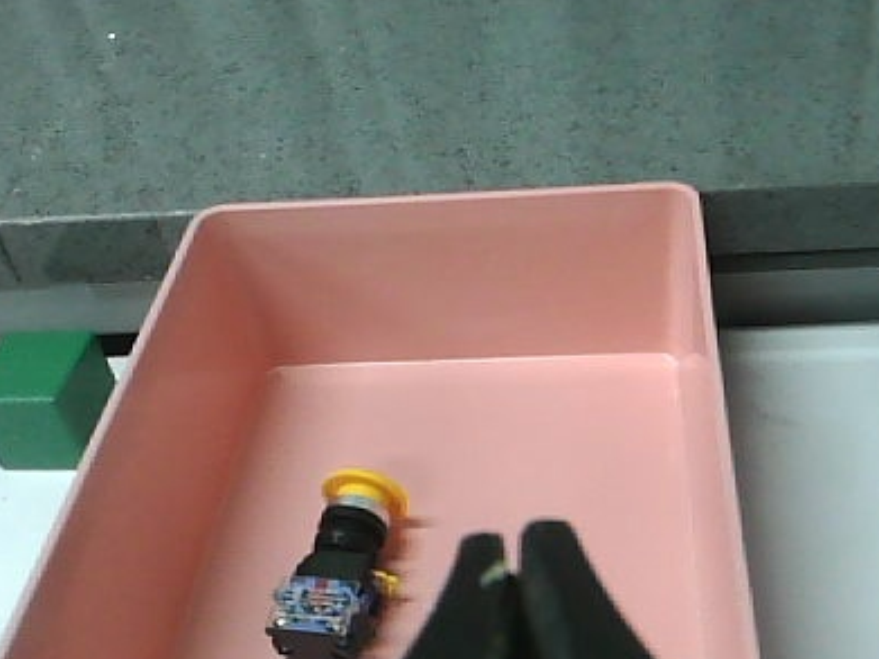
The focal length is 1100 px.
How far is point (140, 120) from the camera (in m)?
0.612
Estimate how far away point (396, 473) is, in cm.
51.8
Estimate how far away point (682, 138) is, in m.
0.547
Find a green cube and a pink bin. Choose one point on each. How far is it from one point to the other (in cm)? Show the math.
Green cube: pixel (34, 401), depth: about 51.6 cm
Pink bin: pixel (504, 351), depth: about 56.6 cm
Gap across the image: about 21.9 cm
Depth gap = 56.6 - 51.6 = 5.0 cm
Straight-line distance = sqrt(gap across the image^2 + depth gap^2) = sqrt(21.9^2 + 5.0^2) = 22.5 cm
